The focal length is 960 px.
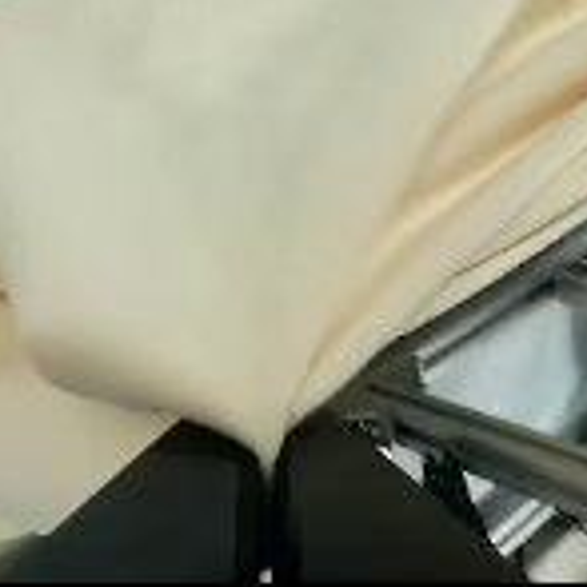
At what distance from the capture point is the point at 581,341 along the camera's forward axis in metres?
0.56

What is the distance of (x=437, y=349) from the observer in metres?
0.48

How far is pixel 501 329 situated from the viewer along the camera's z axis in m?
0.51

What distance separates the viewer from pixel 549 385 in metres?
0.55

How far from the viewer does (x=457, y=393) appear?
0.50 metres

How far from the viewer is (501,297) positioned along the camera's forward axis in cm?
50.3

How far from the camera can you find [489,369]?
1.676 feet

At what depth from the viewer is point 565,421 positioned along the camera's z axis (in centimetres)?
56.2
